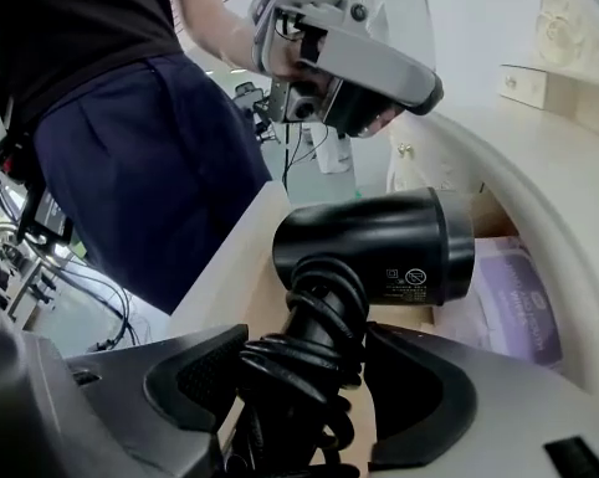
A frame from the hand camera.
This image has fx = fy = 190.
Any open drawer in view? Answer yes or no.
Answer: Yes
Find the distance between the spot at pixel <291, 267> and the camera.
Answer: About 12.8 cm
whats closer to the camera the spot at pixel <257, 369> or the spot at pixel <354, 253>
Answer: The spot at pixel <257, 369>
